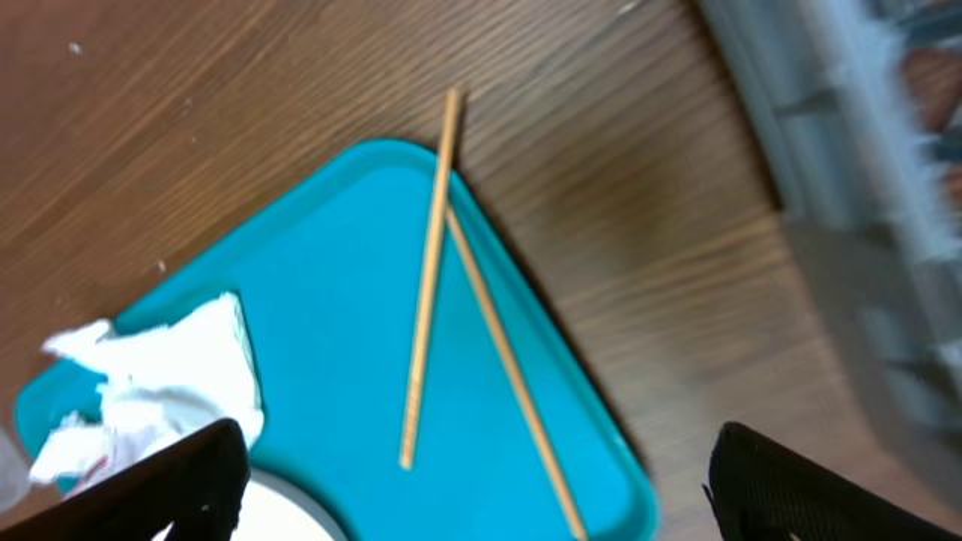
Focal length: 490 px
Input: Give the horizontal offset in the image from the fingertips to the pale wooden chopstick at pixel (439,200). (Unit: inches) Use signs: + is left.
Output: 0.9
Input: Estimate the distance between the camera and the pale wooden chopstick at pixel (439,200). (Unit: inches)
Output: 10.6
